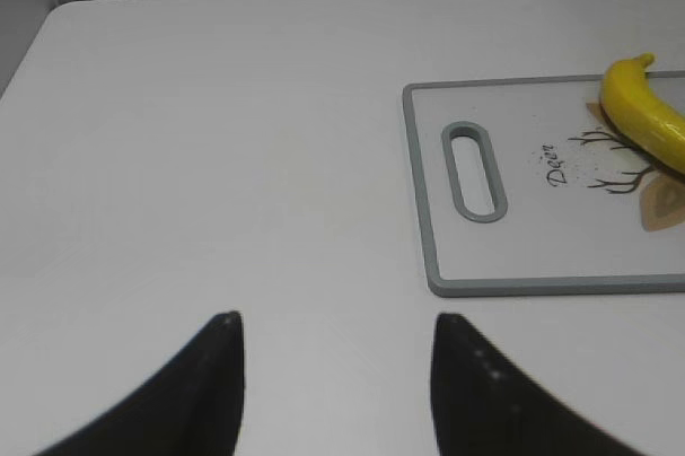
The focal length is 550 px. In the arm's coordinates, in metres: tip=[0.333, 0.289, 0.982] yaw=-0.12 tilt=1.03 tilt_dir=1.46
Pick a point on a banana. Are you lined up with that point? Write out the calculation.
Banana: at (643, 116)
Spot straight below the gripper: below the image
Error right in the image ~ 0.240 m
Error up in the image ~ 0.282 m
Image right, in the arm's axes = (cos(yaw), sin(yaw)) = (cos(-0.12), sin(-0.12)) = (0.993, -0.120)
Image up, in the arm's axes = (-sin(yaw), cos(yaw)) = (0.120, 0.993)
Move = error right * image right + error up * image up = 0.240 * (0.993, -0.120) + 0.282 * (0.120, 0.993) = (0.272, 0.251) m
Target = tip + move = (0.333, 0.289) + (0.272, 0.251) = (0.605, 0.540) m
Distance to move = sqrt(0.272**2 + 0.251**2) = 0.370 m
Lined up (within 0.02 m)? 0.370 >= 0.02, so no
